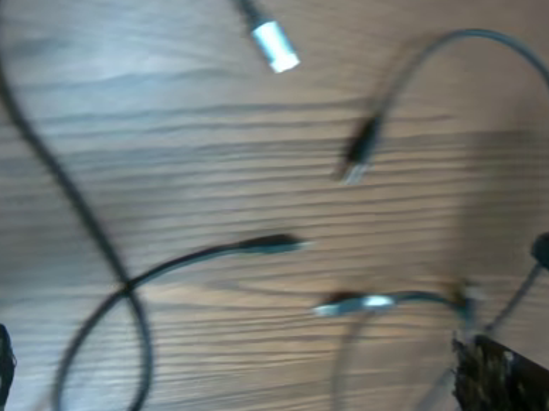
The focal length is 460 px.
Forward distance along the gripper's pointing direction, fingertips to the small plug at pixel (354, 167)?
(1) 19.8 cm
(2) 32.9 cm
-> 1
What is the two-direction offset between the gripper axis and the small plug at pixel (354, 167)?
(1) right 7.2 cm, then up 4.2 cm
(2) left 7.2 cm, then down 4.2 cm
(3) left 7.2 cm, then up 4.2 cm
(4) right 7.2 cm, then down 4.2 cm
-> 4
